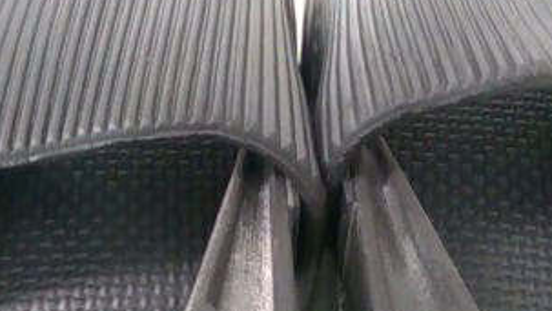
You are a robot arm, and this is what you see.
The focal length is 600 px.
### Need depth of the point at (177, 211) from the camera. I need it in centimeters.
About 10.8 centimetres.

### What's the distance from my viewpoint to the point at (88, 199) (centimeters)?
About 10.9 centimetres.

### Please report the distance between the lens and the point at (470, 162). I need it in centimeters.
About 12.0 centimetres.

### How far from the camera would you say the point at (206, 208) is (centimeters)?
About 10.9 centimetres.

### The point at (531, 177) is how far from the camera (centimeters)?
About 11.8 centimetres.

